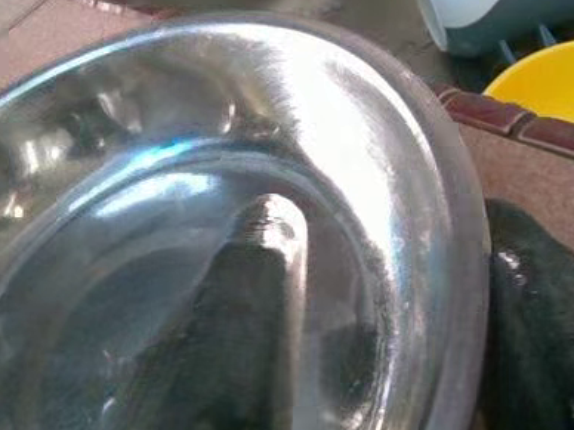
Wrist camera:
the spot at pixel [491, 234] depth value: 0.085 m
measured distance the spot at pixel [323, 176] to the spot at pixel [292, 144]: 0.013 m
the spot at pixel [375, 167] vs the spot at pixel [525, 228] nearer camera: the spot at pixel [525, 228]
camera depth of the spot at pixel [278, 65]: 0.139 m
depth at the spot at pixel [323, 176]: 0.139 m
